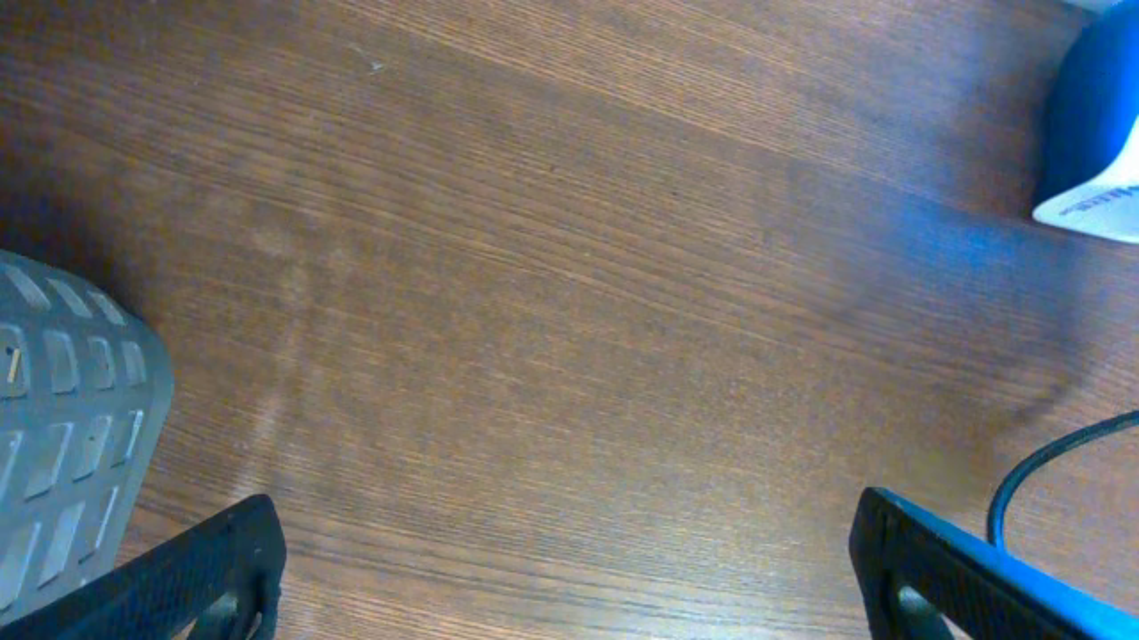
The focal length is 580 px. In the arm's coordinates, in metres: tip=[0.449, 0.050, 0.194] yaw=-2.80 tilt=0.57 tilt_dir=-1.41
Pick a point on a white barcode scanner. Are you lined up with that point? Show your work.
White barcode scanner: at (1090, 180)
Where the gripper would land: (523, 425)
Gap right in the image ≈ 0.287 m
Gap up in the image ≈ 0.130 m
Image right, in the arm's axes = (cos(yaw), sin(yaw)) = (cos(-2.80), sin(-2.80)) = (-0.942, -0.335)
Image up, in the arm's axes = (-sin(yaw), cos(yaw)) = (0.335, -0.942)
Move = gap right × image right + gap up × image up = 0.287 × (-0.942, -0.335) + 0.130 × (0.335, -0.942) = (-0.227, -0.219) m
Goal = tip + move = (0.449, 0.050) + (-0.227, -0.219) = (0.222, -0.169) m
Length of the move = √((-0.227)² + (-0.219)²) = 0.315 m
Lined up (within 0.02 m)? 0.315 ≥ 0.02, so no
